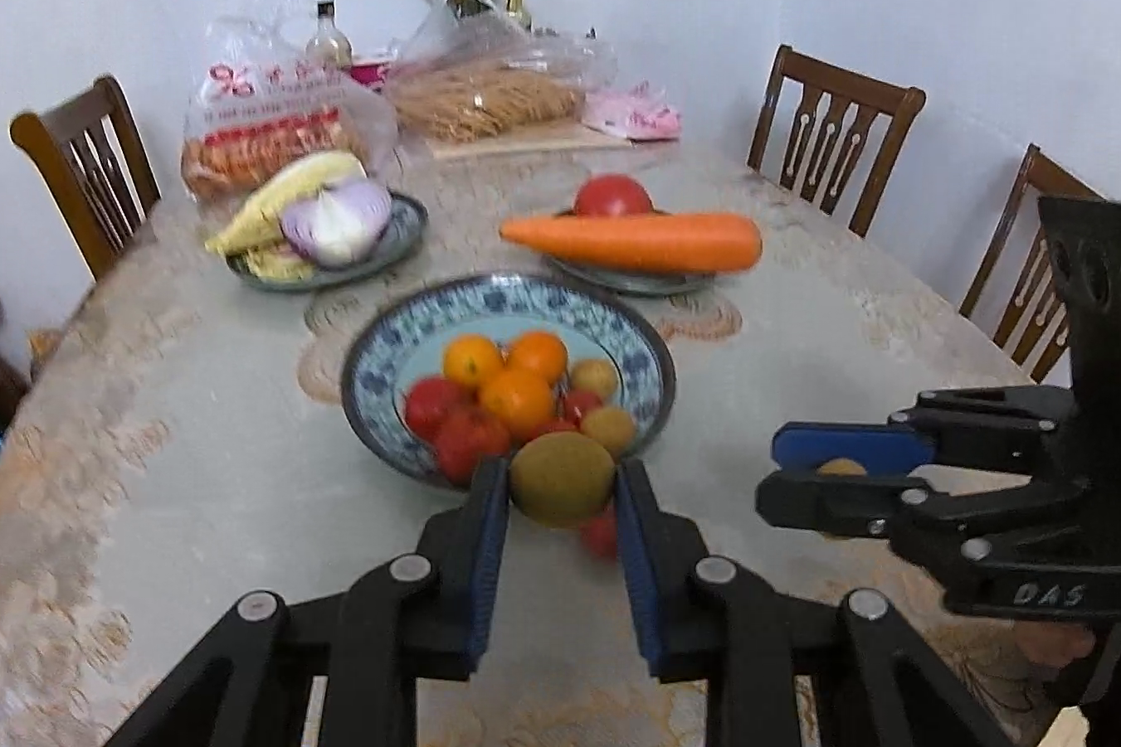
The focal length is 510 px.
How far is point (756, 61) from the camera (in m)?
1.304
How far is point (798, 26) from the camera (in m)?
1.172
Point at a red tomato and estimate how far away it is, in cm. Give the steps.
Location: (606, 196)
Opposite edges: (577, 195), (648, 195)
Apparent size = 648 - 577 = 71 px
Actual size ≈ 5.6 cm
Distance = focal length * actual size / apparent size = 510 * 5.6 / 71 = 40.2 cm
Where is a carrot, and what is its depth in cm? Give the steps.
Location: (643, 240)
Opposite edges: (524, 245), (761, 242)
Apparent size = sqrt((761 - 524)^2 + (245 - 242)^2) = 237 px
Actual size ≈ 16.9 cm
Distance = focal length * actual size / apparent size = 510 * 16.9 / 237 = 36.4 cm
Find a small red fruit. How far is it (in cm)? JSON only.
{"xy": [578, 402], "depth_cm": 23.6}
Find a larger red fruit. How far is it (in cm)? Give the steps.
Location: (473, 435)
Opposite edges: (438, 464), (497, 418)
Apparent size = sqrt((497 - 438)^2 + (464 - 418)^2) = 75 px
Actual size ≈ 3.1 cm
Distance = focal length * actual size / apparent size = 510 * 3.1 / 75 = 21.1 cm
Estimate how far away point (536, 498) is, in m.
0.115
